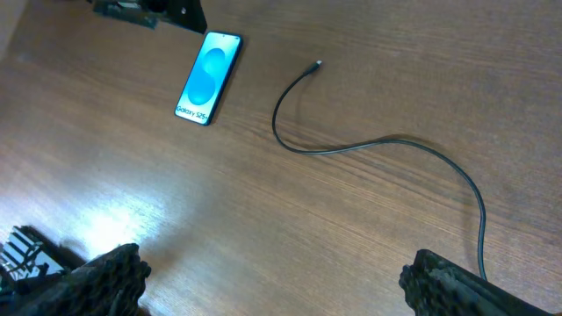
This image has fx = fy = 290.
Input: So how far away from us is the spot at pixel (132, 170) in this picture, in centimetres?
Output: 50.2cm
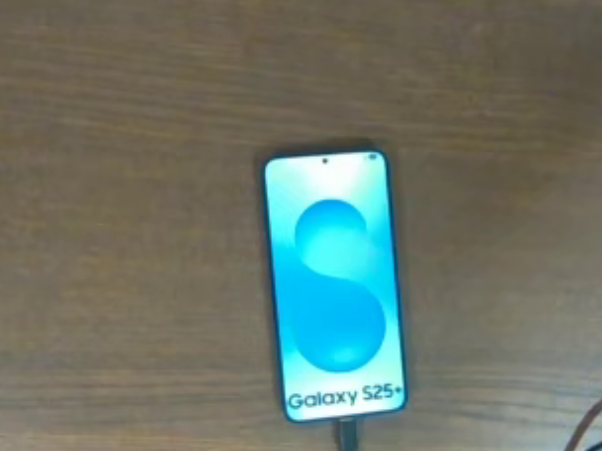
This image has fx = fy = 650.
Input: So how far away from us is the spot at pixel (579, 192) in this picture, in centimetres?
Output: 41.1cm
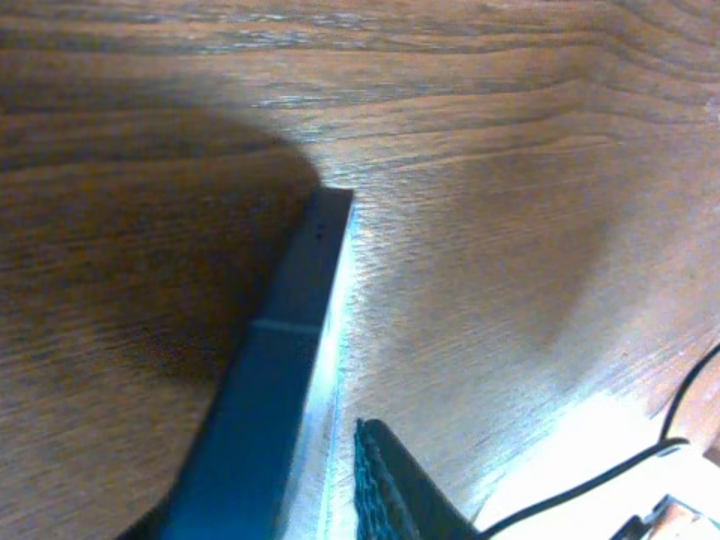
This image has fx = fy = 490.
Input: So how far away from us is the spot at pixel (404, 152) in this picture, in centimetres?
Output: 10.1cm
